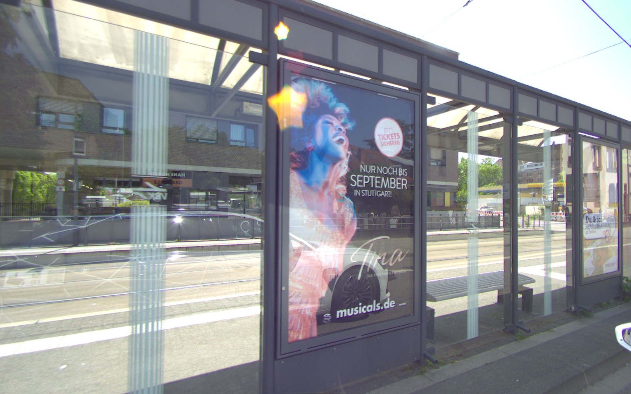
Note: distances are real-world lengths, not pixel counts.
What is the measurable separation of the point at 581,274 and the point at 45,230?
44.2 ft

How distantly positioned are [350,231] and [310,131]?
74 cm

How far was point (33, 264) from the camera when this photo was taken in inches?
325

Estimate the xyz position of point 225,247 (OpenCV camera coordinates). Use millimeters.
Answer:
(-3058, 1527, 10715)

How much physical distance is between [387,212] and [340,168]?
536 millimetres

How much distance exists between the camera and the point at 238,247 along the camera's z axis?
1096 centimetres

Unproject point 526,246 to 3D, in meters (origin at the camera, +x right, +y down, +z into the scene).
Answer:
(8.23, 1.79, 12.77)

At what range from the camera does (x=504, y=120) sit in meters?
3.37

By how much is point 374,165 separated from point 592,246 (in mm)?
3942

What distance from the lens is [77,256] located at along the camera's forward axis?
879 centimetres

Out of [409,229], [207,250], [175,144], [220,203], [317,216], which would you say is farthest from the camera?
[220,203]

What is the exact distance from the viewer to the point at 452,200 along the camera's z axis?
34.3 m

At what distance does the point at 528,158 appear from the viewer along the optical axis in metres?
6.89

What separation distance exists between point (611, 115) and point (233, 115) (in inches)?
247

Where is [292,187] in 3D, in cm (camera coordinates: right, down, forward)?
(-16, -7, 215)

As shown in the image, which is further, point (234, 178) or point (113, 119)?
point (234, 178)

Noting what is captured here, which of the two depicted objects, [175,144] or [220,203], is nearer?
[175,144]

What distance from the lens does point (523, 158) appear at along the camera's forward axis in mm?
6793

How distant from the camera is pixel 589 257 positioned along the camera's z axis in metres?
4.34

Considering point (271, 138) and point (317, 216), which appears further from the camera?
point (317, 216)

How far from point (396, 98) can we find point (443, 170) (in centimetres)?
3318

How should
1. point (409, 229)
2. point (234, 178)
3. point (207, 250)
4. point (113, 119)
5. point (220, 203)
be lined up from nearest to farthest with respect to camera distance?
1. point (113, 119)
2. point (409, 229)
3. point (207, 250)
4. point (220, 203)
5. point (234, 178)

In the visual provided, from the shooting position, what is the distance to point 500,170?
3.47m
